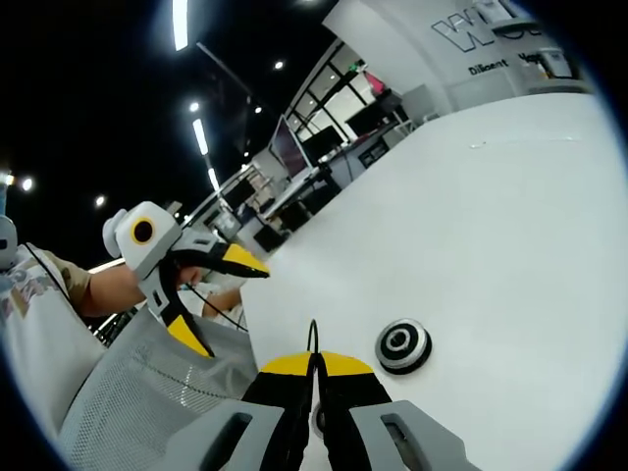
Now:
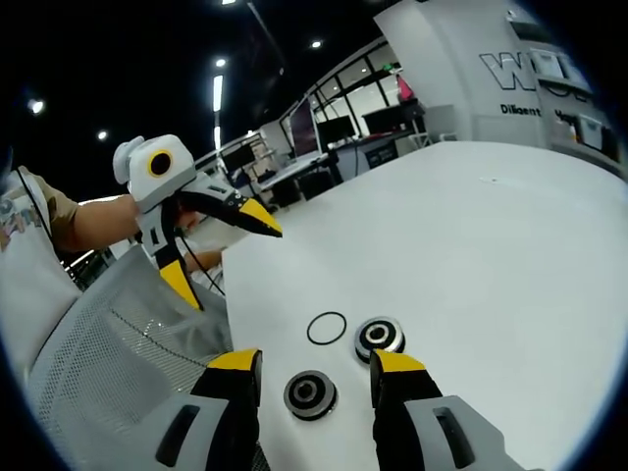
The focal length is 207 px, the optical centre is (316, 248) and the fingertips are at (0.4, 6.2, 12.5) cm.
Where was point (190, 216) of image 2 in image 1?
[190, 271]
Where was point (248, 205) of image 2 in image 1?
[231, 251]
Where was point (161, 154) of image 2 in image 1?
[141, 223]
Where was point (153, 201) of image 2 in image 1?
[148, 267]
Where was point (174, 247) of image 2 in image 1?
[177, 303]
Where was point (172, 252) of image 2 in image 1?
[175, 309]
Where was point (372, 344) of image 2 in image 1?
[394, 353]
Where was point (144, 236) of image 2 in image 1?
[149, 300]
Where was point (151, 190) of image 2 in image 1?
[143, 258]
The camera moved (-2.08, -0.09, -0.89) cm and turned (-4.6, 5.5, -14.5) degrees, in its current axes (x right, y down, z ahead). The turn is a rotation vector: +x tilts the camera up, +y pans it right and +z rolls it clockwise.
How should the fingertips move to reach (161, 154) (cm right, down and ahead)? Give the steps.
In image 1: (141, 223)
Lens distortion: too large to triangulate
Depth by eye ≈ 14.6 cm
Right of the camera ≈ -15.3 cm
Down from the camera ≈ -9.3 cm
Offset = (right, down, depth) − fingertips = (-15.3, -9.3, 14.6) − (0.4, 6.2, 12.5) = (-15.7, -15.5, 2.1) cm
If I closed now, would that point be between the fingertips? no
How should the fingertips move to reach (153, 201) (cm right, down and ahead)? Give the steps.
In image 1: (148, 267)
Lens distortion: too large to triangulate
Depth by eye ≈ 16.0 cm
Right of the camera ≈ -16.7 cm
Down from the camera ≈ -4.8 cm
Offset = (right, down, depth) − fingertips = (-16.7, -4.8, 16.0) − (0.4, 6.2, 12.5) = (-17.1, -11.0, 3.5) cm
If I closed now, would that point be between the fingertips? no
